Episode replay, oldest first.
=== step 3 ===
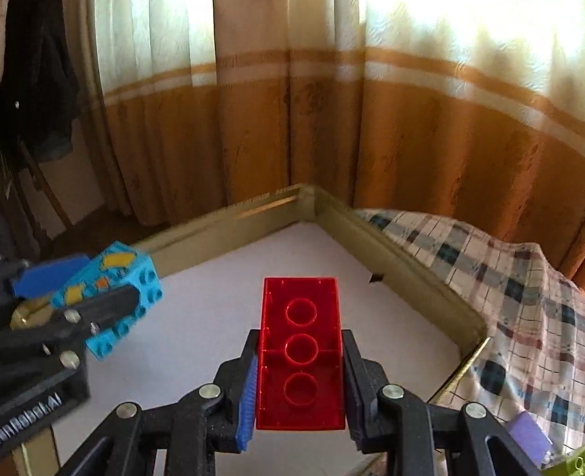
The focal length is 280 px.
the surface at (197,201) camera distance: 1023 mm.
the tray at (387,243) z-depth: 200 mm.
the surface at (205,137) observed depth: 756 mm.
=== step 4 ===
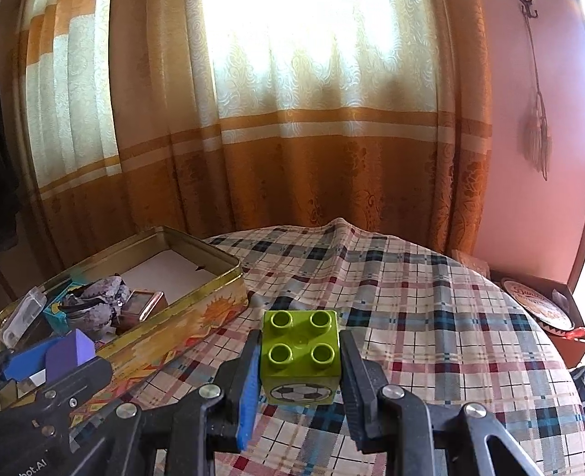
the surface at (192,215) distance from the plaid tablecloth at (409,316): 701 mm.
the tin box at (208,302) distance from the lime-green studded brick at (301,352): 165 mm.
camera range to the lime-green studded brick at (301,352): 97 mm.
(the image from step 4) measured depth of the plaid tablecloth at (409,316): 239 mm.
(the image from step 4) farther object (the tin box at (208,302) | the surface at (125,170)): The surface at (125,170).
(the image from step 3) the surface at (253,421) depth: 78 mm.
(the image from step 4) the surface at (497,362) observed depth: 162 mm.
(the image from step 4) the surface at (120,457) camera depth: 42 mm.
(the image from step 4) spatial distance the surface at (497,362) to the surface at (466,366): 29 mm.
